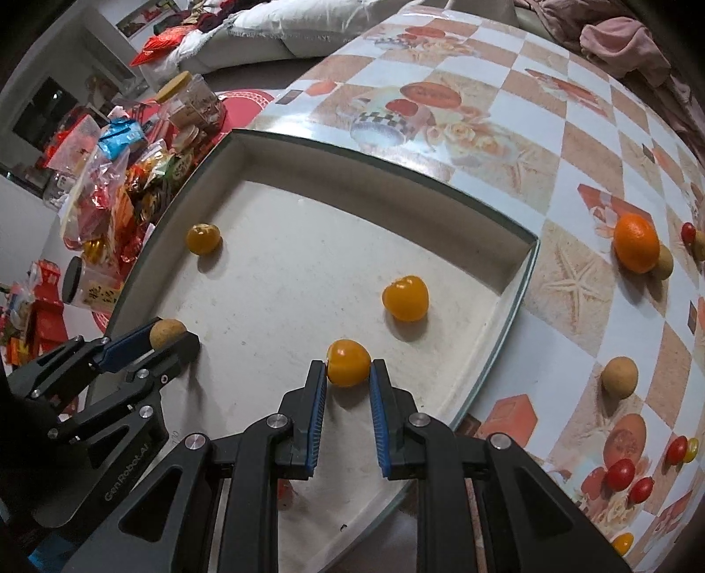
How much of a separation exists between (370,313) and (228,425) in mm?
106

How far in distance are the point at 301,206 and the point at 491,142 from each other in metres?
0.14

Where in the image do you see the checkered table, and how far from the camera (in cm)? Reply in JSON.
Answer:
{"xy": [507, 110], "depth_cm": 15.1}

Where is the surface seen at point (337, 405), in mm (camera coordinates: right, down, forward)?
(-4, 53, 130)

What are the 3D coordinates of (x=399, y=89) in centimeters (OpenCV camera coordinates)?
(4.7, -18.3, 17.9)

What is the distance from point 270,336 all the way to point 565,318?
168 millimetres

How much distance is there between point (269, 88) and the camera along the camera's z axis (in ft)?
3.53

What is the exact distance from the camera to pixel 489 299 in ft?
0.42

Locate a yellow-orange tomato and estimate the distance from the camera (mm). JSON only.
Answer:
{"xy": [348, 362], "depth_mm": 111}

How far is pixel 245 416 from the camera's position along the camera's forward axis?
137 mm

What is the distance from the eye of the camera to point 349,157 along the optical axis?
133mm

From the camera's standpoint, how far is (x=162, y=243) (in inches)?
6.36

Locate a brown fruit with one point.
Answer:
(619,377)

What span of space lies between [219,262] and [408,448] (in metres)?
0.16

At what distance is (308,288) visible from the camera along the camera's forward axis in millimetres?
149

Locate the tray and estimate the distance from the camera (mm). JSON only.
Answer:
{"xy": [353, 159], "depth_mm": 132}

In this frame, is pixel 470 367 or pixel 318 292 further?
pixel 318 292

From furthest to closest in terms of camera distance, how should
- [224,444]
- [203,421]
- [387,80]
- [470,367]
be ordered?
[387,80]
[203,421]
[470,367]
[224,444]

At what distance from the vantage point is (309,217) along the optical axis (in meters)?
0.16

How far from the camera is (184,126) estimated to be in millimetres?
470

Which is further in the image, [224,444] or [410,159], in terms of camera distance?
[410,159]
